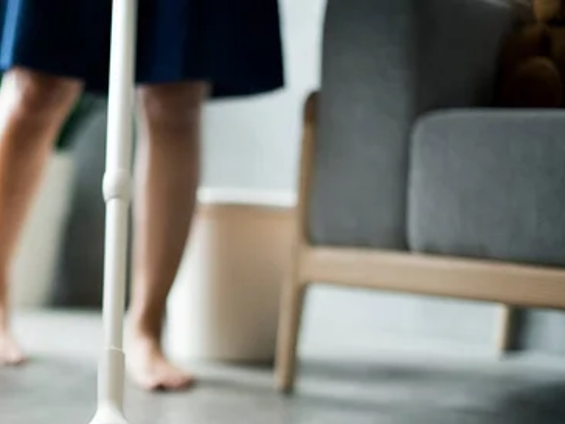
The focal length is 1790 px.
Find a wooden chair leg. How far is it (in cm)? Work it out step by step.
Position in the image: (289, 334)
Endpoints: (283, 392), (294, 280)
Span in pixels = sqrt((294 - 283)^2 + (392 - 280)^2) = 113 px
True span: about 16.8 cm
Distance = focal length * true span / span in pixels = 1790 * 16.8 / 113 = 266.1 cm
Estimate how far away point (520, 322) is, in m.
3.224
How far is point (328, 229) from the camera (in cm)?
262.5
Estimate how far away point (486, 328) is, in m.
3.299
